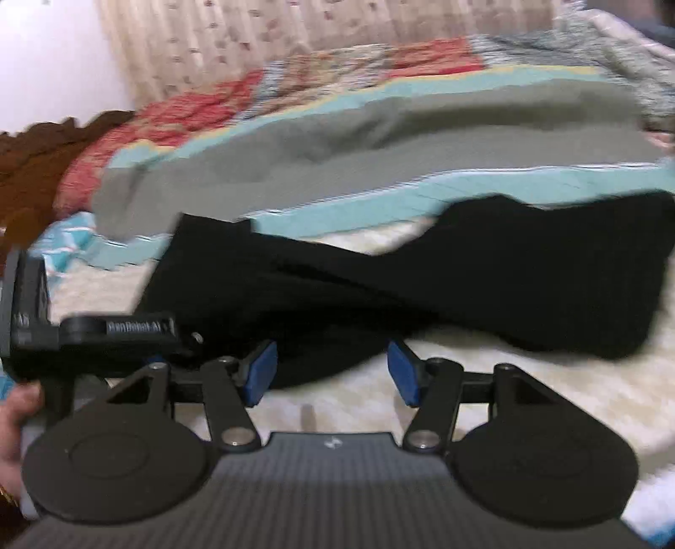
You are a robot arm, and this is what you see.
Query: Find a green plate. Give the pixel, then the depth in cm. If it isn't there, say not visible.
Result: not visible
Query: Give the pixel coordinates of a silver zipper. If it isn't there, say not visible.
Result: not visible
Query: Tell me how far into the scene the point at 448,187 sits, measured from the camera. (in cm) Answer in a sentence.
Result: It's about 35.8 cm away.
